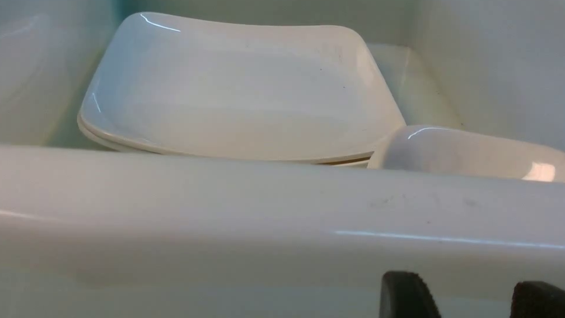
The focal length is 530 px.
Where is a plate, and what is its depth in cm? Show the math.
Pixel: (209, 88)
Opposite edges: (93, 78), (393, 100)
Span in the image = √((393 − 93)² + (100 − 78)²) = 301 px
Physical span ≈ 22.7 cm
Depth = focal length × physical span / span in the image = 530 × 22.7 / 301 = 40.0 cm
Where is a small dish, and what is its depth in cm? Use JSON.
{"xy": [430, 149], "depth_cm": 31.2}
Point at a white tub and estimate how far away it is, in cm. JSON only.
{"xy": [487, 22], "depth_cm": 42.2}
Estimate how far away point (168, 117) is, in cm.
38.5
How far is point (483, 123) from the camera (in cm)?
41.6
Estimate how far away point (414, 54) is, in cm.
55.9
